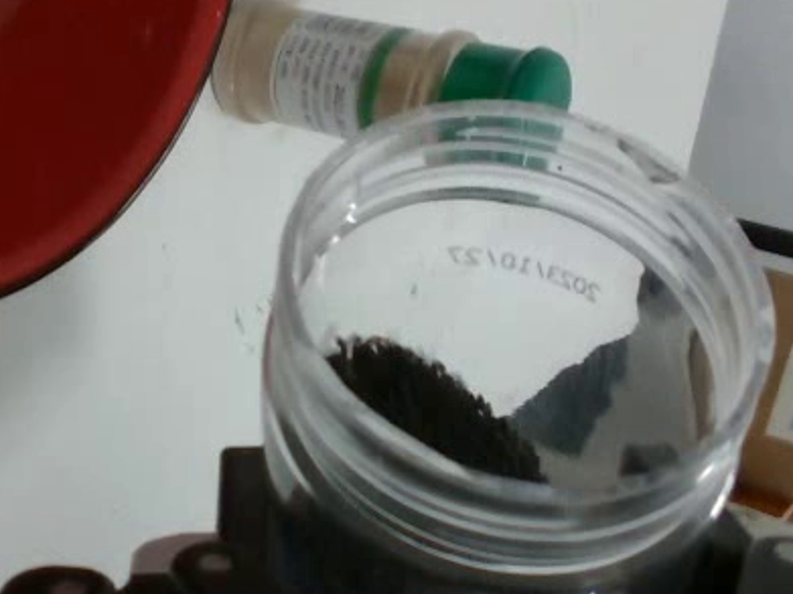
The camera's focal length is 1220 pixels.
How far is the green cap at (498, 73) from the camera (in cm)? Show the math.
Physical size ≈ 3.3 cm
Endpoints: (446, 70), (570, 79)
Size in pixels = √((570 − 446)² + (79 − 70)²) = 124 px
Distance = focal length × physical size ÷ size in pixels = 1220 × 3.3 ÷ 124 = 32.5 cm
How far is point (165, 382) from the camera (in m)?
0.400
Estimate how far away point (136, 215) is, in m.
0.364
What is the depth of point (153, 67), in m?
0.275
